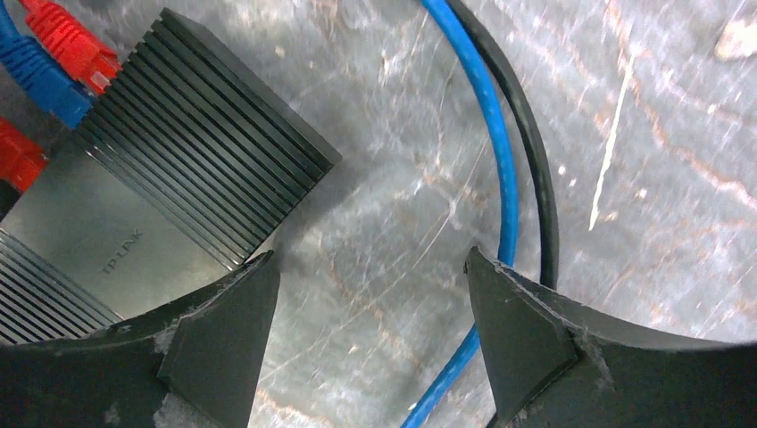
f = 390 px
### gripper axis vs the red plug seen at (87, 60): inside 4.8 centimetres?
no

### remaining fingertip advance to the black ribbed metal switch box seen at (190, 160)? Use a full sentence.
The fingertips would draw level with the black ribbed metal switch box seen at (190, 160) after a forward move of 0.6 centimetres.

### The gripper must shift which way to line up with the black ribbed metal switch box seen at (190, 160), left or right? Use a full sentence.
Relative to my fingers, the black ribbed metal switch box seen at (190, 160) is on my left.

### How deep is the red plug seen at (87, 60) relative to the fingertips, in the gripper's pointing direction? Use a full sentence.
The remaining forward travel before the fingers are even with the red plug seen at (87, 60) is 3.2 centimetres.

